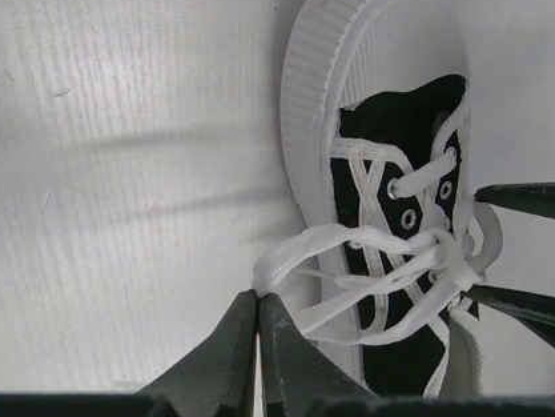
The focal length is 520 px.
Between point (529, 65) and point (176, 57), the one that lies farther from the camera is point (529, 65).
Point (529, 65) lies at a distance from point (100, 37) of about 10 inches.
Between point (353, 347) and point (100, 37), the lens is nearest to point (100, 37).
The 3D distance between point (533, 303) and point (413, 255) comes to 2 inches.
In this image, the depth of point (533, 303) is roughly 8 inches.
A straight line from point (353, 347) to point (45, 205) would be 6 inches long.
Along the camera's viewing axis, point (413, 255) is 8 inches out.
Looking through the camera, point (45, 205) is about 7 inches away.
